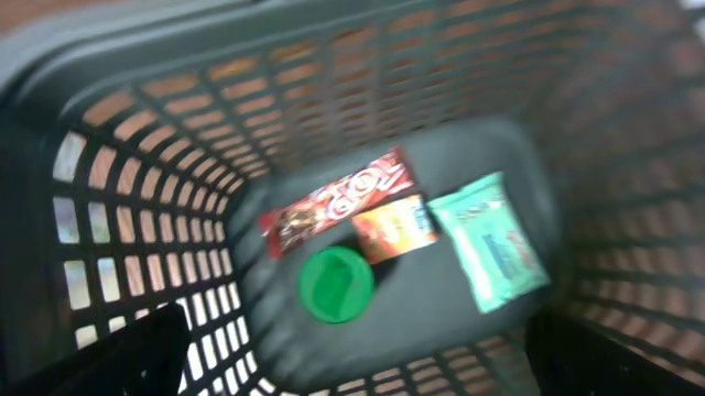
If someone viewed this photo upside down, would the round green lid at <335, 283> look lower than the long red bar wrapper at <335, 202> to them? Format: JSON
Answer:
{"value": "no"}
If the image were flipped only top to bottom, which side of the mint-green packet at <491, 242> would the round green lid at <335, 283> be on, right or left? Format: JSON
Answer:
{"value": "left"}
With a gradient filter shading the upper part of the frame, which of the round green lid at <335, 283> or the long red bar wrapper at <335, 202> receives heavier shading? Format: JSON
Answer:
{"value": "the long red bar wrapper"}
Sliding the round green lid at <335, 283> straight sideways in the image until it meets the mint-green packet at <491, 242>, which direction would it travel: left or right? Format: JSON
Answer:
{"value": "right"}
